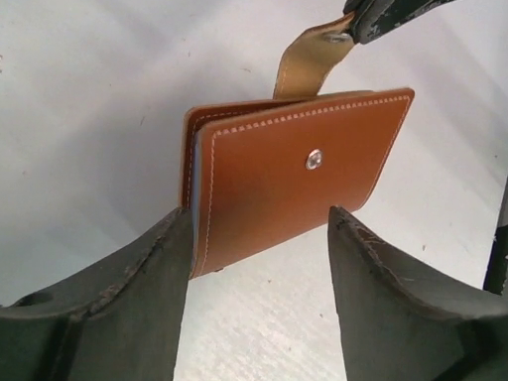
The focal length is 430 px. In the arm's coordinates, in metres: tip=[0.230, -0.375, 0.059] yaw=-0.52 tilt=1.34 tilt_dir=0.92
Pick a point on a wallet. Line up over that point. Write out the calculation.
Wallet: pixel (287, 153)
Going straight down, the gripper lands at: (235, 229)
Error right in the picture ≈ 0.010 m
Error up in the picture ≈ 0.025 m
Picture right, in the arm's axes = (cos(yaw), sin(yaw)) = (cos(-0.52), sin(-0.52)) = (0.868, -0.497)
Picture up, in the arm's axes = (-sin(yaw), cos(yaw)) = (0.497, 0.868)
Move = error right · picture right + error up · picture up = 0.010 · (0.868, -0.497) + 0.025 · (0.497, 0.868) = (0.021, 0.017) m
Target = tip + move = (0.230, -0.375) + (0.021, 0.017) = (0.251, -0.358) m
Length of the move = √(0.021² + 0.017²) = 0.027 m
Lined up already (within 0.02 m)? 0.027 ≥ 0.02, so no
